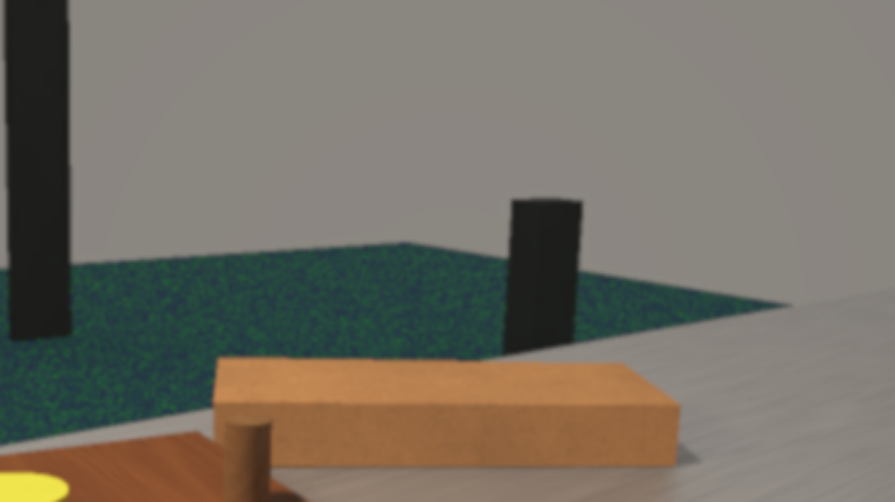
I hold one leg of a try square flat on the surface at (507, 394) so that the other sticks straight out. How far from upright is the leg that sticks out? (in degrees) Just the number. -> 2
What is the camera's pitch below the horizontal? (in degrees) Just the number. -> 7
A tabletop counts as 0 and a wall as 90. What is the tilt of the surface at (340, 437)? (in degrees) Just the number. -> 90
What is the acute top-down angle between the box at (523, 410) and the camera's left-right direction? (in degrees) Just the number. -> 9
